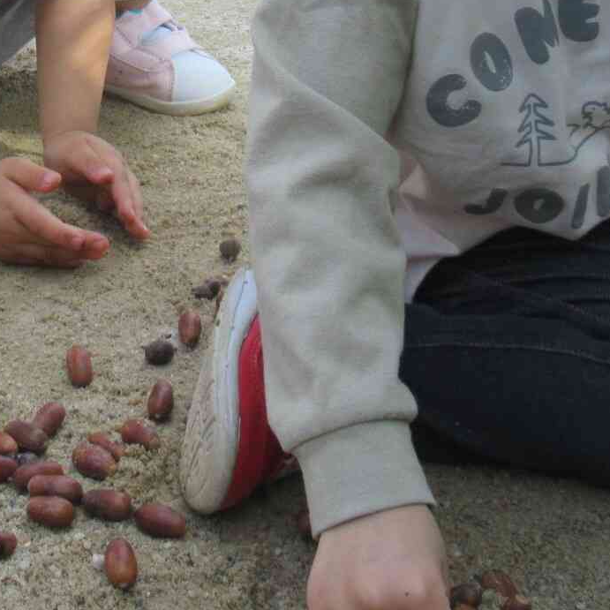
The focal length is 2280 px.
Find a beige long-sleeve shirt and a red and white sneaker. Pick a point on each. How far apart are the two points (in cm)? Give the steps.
Beige long-sleeve shirt: at (517, 75), depth ≈ 110.2 cm
Red and white sneaker: at (230, 410), depth ≈ 107.6 cm
Difference in the image plane ≈ 21.0 cm
Depth difference = 110.2 − 107.6 = 2.6 cm
Distance = √(difference in the image plane² + depth difference²) = √(21.0² + 2.6²) = 21.2 cm
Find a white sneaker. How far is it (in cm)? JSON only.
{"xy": [164, 65], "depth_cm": 154.8}
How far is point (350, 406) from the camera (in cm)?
100.8
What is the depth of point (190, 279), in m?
1.31
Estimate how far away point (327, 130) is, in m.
1.05
